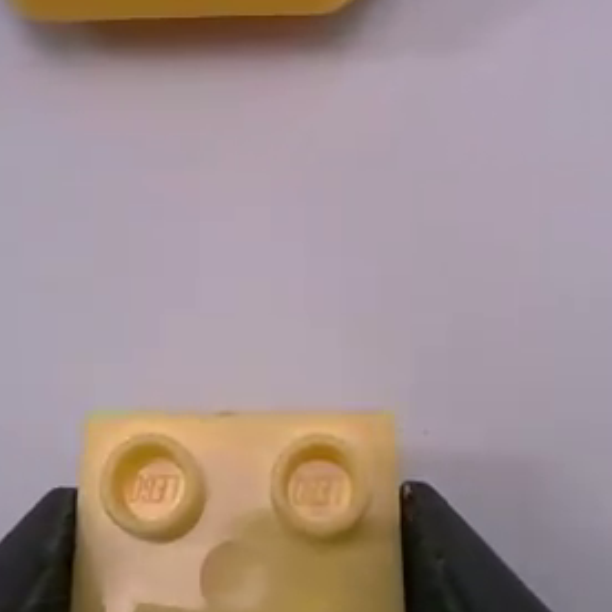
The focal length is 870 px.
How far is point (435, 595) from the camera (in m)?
0.074
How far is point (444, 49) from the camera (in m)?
0.128
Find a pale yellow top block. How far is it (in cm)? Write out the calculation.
Pixel: (238, 570)
Opposite edges: (74, 576), (400, 576)
Size in pixels = 400 - 74 = 326 px
True size ≈ 3.1 cm
Depth = focal length * true size / size in pixels = 870 * 3.1 / 326 = 8.3 cm
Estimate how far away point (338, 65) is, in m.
0.129
